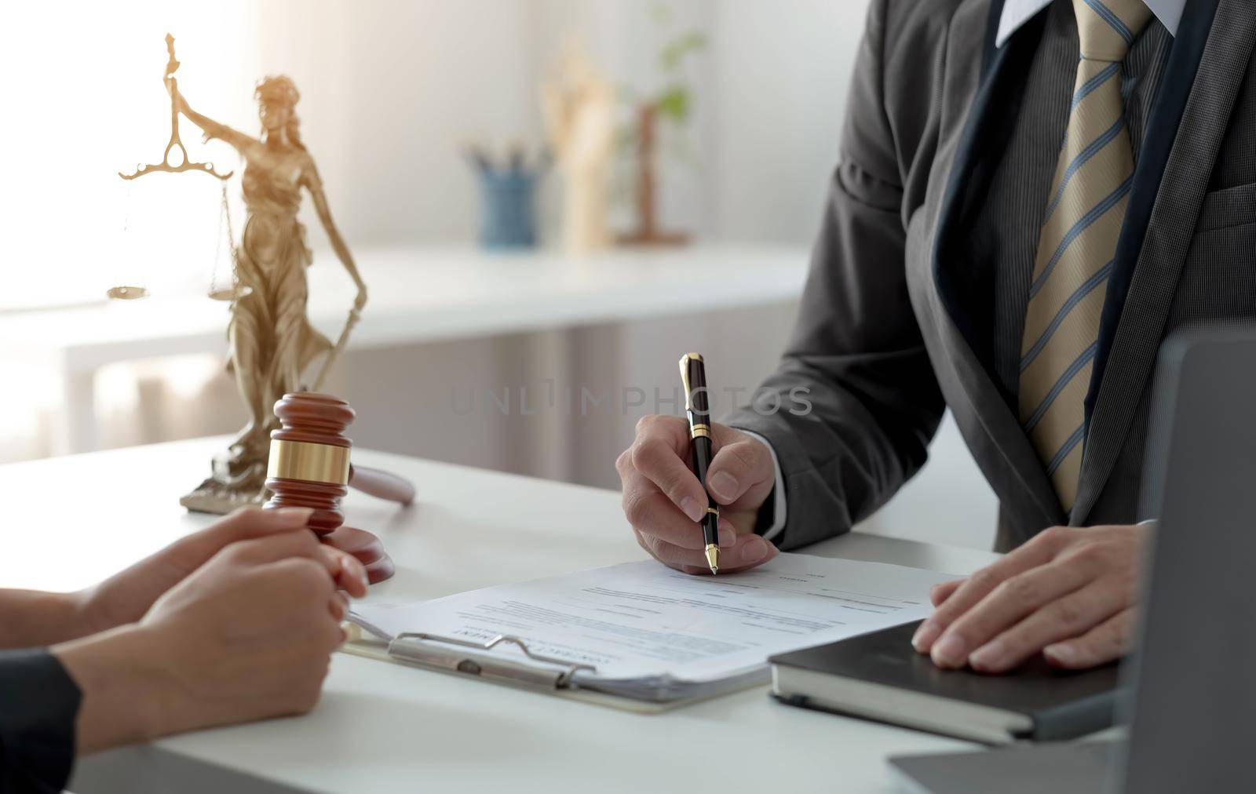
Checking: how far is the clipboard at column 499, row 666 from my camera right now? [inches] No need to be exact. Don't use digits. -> Forty-one inches
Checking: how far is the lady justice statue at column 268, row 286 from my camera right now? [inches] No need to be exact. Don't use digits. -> Fifty-five inches
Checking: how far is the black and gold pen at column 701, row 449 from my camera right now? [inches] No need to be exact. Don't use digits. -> Fifty-one inches
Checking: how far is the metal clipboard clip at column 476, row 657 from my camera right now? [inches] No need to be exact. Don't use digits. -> Forty-two inches
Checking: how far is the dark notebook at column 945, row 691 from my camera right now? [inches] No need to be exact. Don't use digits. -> Thirty-eight inches
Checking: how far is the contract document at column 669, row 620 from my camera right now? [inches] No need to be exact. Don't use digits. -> Forty-four inches
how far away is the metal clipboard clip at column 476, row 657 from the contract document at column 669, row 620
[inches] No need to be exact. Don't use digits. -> Four inches
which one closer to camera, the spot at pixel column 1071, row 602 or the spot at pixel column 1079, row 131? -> The spot at pixel column 1071, row 602
